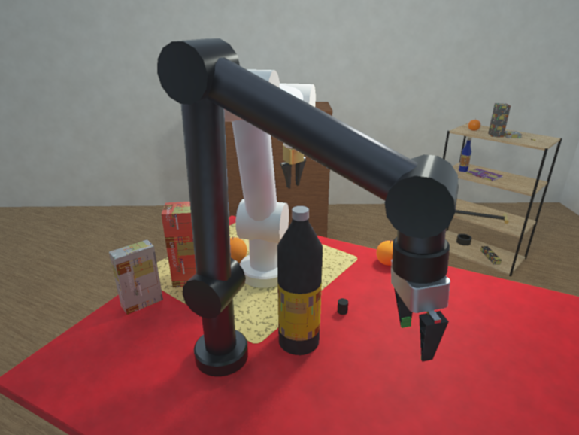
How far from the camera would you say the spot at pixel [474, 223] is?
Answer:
Its depth is about 271.7 cm.
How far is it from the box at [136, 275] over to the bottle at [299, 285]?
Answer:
They're about 40.8 cm apart.
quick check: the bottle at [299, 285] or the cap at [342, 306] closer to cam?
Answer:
The bottle.
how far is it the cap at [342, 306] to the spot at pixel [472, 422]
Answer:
Roughly 34.3 cm.
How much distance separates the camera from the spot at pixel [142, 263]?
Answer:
Maybe 93.7 cm.
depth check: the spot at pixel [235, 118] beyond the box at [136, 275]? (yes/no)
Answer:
no
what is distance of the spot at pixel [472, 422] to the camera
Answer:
Looks like 70.3 cm.
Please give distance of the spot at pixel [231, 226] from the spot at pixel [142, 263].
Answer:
Somewhere around 45.6 cm.
